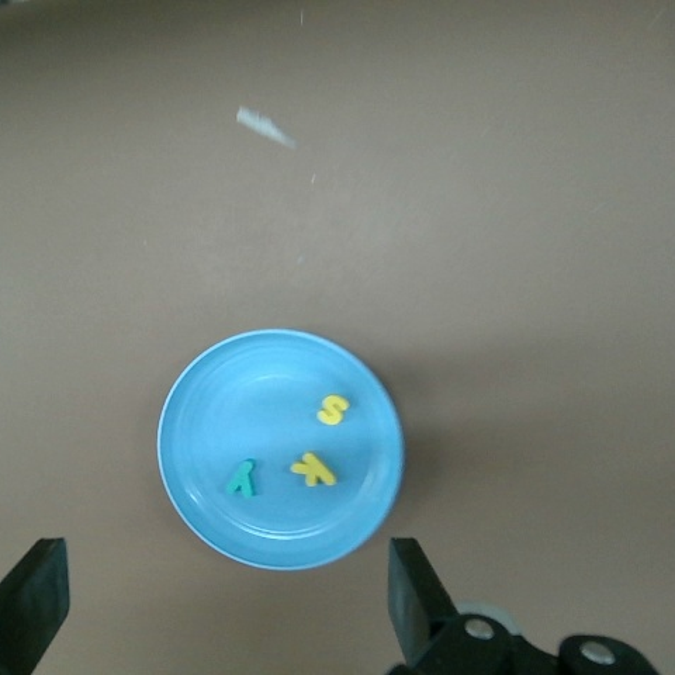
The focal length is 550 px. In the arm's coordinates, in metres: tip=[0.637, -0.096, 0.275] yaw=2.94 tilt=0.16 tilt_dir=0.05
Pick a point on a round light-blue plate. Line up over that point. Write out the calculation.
Round light-blue plate: pixel (196, 421)
Spot straight below the gripper: (307, 375)
Offset right in the image: about -0.093 m
Offset up in the image: about -0.038 m
Image right, in the arm's axes = (cos(yaw), sin(yaw)) = (cos(2.94), sin(2.94)) = (-0.980, 0.200)
Image up, in the arm's axes = (-sin(yaw), cos(yaw)) = (-0.200, -0.980)
Move = offset right * image right + offset up * image up = -0.093 * (-0.980, 0.200) + (-0.038) * (-0.200, -0.980) = (0.099, 0.019) m
New position = tip + move = (0.637, -0.096) + (0.099, 0.019) = (0.736, -0.077) m
Length of the move = sqrt(0.099^2 + 0.019^2) = 0.101 m
Lined up before moving (within 0.02 m)? 0.101 >= 0.02, so no
